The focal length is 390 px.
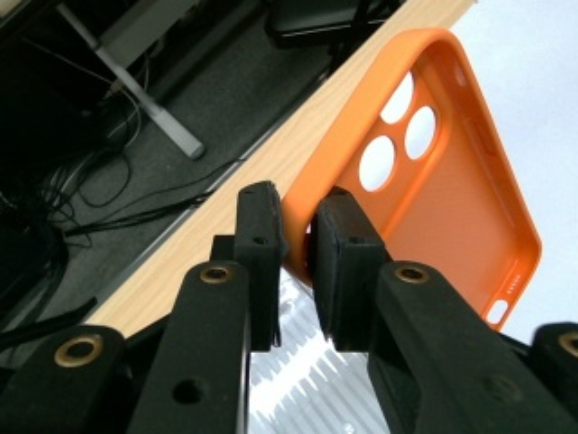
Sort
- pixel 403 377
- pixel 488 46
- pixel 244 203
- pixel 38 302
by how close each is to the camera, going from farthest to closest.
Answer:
pixel 38 302 → pixel 488 46 → pixel 244 203 → pixel 403 377

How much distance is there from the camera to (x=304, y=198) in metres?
0.11

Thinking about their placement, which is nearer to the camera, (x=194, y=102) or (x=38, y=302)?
(x=38, y=302)

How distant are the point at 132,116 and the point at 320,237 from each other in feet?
6.03

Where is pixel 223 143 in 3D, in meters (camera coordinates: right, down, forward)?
(-0.242, -0.268, 1.425)

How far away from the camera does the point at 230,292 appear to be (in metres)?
0.07

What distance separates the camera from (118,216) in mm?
1448

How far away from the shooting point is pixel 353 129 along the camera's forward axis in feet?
0.36

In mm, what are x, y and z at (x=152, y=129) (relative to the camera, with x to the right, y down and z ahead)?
(-577, -371, 1624)

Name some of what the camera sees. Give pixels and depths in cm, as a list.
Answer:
- case [447, 181]: 17.0 cm
- ribbed tray [309, 380]: 30.8 cm

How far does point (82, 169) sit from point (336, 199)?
1.83 meters

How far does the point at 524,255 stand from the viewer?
0.702ft

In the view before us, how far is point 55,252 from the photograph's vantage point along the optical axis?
4.586ft

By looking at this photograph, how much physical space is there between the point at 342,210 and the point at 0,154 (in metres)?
1.90

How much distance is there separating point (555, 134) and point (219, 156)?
1175mm

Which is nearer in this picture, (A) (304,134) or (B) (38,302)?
(A) (304,134)

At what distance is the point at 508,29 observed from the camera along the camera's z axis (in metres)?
0.40

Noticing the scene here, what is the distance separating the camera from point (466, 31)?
1.371 feet
